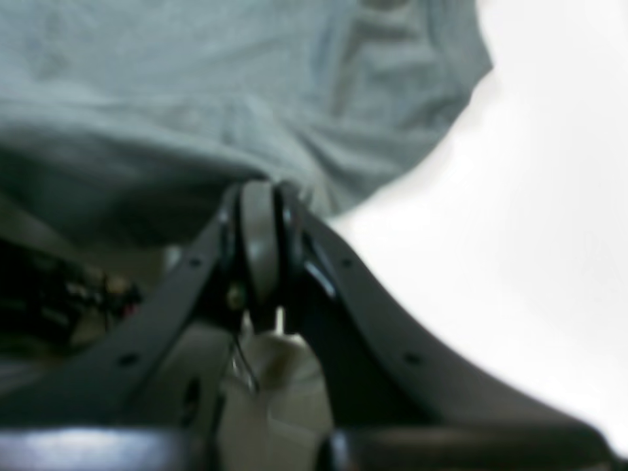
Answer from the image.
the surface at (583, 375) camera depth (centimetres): 20
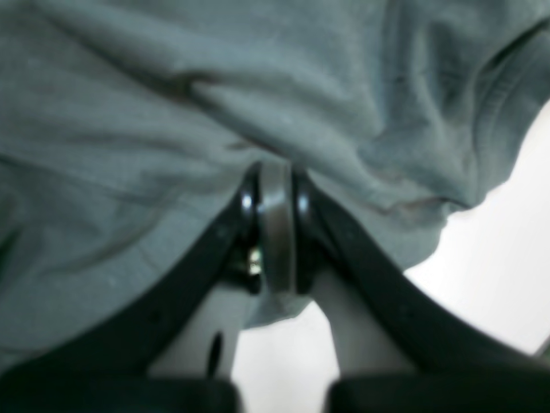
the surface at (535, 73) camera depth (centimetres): 16
